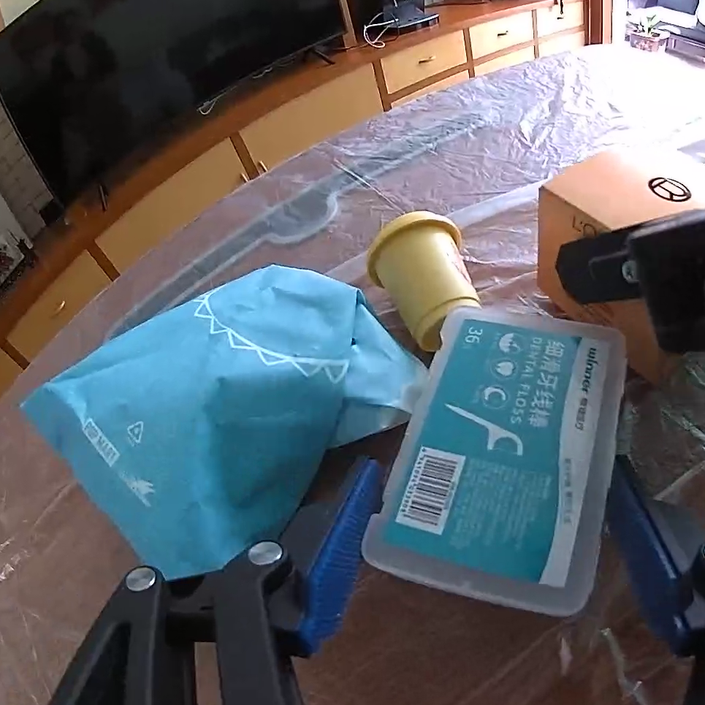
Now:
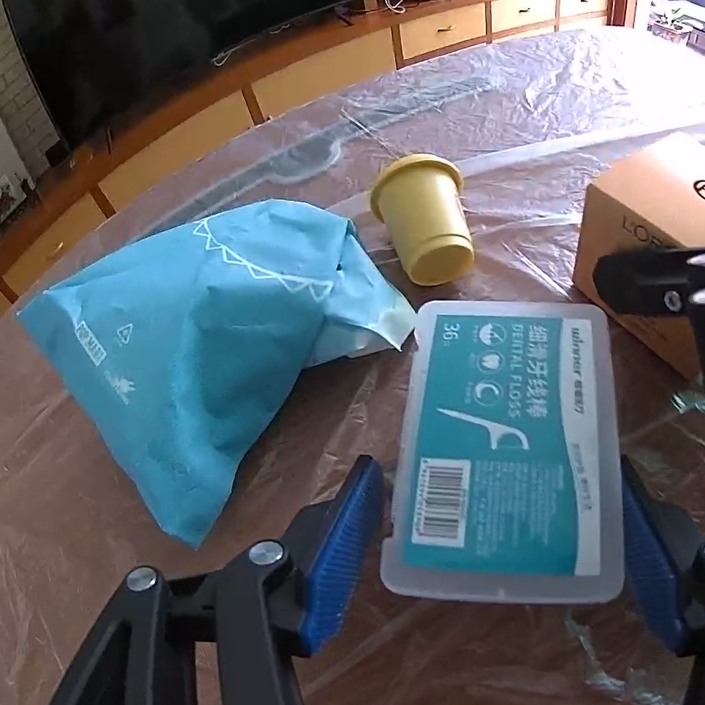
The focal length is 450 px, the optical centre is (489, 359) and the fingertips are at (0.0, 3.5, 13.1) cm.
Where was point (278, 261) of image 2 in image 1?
[289, 343]
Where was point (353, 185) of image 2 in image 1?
[355, 242]
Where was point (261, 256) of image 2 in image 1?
[270, 338]
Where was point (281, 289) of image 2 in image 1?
[295, 374]
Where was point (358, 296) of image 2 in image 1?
[376, 372]
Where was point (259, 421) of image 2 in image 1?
[287, 509]
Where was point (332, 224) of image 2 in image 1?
[340, 295]
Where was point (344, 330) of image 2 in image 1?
[366, 411]
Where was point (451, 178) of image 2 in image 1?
[450, 235]
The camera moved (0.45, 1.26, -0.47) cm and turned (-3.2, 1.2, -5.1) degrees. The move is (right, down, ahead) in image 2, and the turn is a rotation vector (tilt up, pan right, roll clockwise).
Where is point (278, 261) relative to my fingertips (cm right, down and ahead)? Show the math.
Same point in image 1: (289, 343)
Lens distortion: too large to triangulate
Depth by eye ~ 11.7 cm
Right of the camera ~ -6.1 cm
Down from the camera ~ -2.8 cm
From the fingertips = (right, down, depth) - fingertips = (-6.1, -2.8, 11.7) - (0.0, 3.5, 13.1) = (-6.1, -6.3, -1.4) cm
Is that point where the fingertips would close? no
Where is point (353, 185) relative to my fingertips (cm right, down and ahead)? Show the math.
Same point in image 1: (355, 242)
Lens distortion: too large to triangulate
Depth by eye ~ 19.5 cm
Right of the camera ~ -6.5 cm
Down from the camera ~ -8.2 cm
From the fingertips = (right, down, depth) - fingertips = (-6.5, -8.2, 19.5) - (0.0, 3.5, 13.1) = (-6.5, -11.7, 6.4) cm
Is that point where the fingertips would close? no
